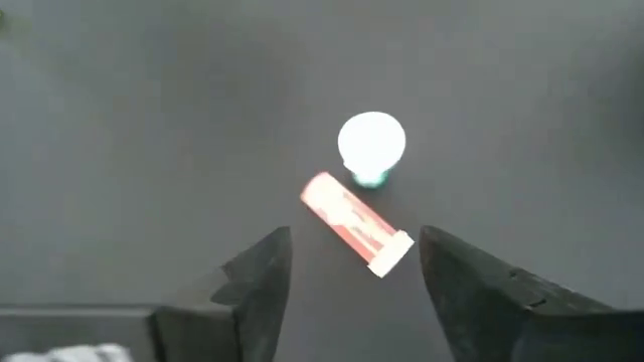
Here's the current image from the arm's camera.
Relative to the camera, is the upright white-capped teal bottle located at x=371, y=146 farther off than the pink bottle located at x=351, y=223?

No

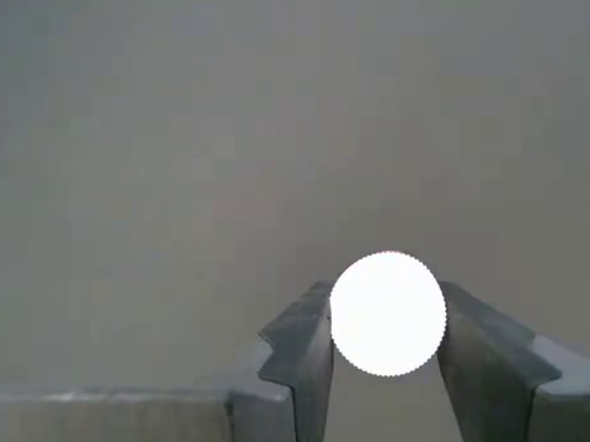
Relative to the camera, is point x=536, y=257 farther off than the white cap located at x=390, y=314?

Yes

